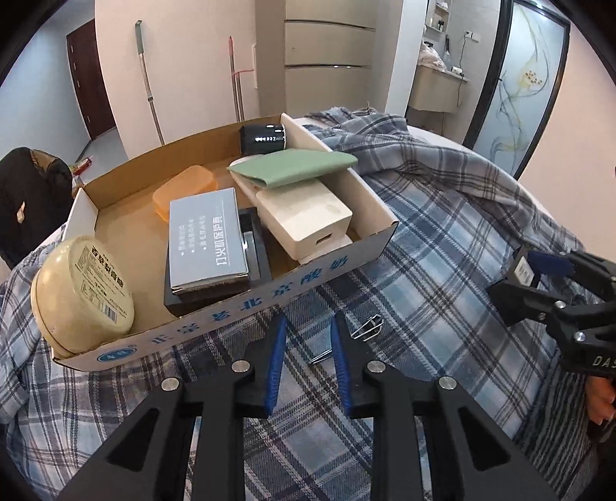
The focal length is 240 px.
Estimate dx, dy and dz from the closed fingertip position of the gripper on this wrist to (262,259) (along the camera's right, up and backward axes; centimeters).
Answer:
(-2.7, 3.5, -1.0)

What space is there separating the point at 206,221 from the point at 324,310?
91 mm

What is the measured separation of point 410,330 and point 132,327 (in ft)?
0.608

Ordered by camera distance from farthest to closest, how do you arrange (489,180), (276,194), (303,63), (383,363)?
(303,63) → (489,180) → (276,194) → (383,363)

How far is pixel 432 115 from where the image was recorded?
6.472ft

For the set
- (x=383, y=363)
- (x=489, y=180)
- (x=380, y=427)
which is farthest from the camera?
(x=489, y=180)

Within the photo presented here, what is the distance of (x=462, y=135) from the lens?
181.3 centimetres

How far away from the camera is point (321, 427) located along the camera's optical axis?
104 millimetres

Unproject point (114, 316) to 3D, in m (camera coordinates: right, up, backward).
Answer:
(-0.111, -0.033, -0.100)

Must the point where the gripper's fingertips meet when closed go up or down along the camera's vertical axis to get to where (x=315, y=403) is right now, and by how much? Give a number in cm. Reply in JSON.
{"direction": "down", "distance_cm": 4.3}

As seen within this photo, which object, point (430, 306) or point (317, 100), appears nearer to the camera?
point (430, 306)

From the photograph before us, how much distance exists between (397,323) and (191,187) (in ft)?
0.622

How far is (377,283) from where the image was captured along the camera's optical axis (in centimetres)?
15.8

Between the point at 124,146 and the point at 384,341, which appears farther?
the point at 124,146

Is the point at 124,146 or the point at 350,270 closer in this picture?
the point at 350,270

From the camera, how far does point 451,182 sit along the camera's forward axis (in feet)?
0.718

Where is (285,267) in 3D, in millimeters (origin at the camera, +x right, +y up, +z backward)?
(-15, -4, -154)

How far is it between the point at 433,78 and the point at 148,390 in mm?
2070

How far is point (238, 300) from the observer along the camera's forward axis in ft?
0.359

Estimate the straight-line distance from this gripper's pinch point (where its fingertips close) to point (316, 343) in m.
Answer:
0.015

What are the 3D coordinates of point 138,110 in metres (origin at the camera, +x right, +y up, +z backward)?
(-0.984, 0.869, -0.901)

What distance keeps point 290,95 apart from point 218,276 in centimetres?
116.4

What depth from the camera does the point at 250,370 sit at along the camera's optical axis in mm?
73

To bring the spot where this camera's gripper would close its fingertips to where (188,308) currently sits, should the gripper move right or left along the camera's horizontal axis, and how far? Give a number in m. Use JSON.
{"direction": "left", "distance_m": 0.069}

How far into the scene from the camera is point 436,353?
0.421 ft

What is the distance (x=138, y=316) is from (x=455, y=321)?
22.1cm

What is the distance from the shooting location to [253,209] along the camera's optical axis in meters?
0.163
